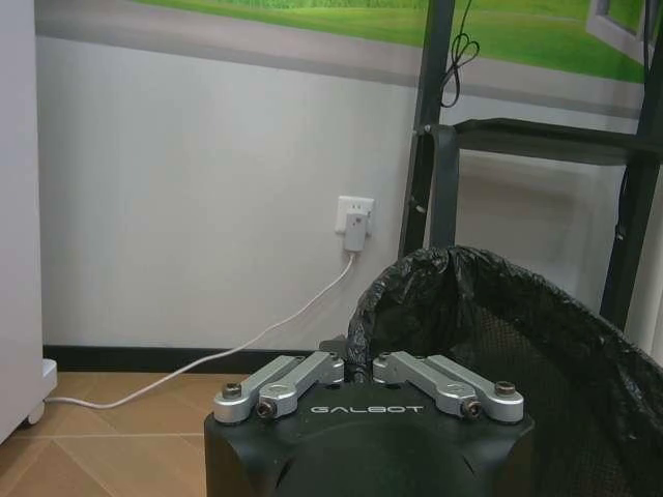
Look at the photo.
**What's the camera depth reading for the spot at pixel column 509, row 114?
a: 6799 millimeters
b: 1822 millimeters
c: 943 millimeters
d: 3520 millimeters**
c

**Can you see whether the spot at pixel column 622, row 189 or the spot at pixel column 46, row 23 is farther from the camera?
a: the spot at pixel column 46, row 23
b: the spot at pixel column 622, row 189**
b

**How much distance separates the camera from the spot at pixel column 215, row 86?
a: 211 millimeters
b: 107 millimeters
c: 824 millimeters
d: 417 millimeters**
c

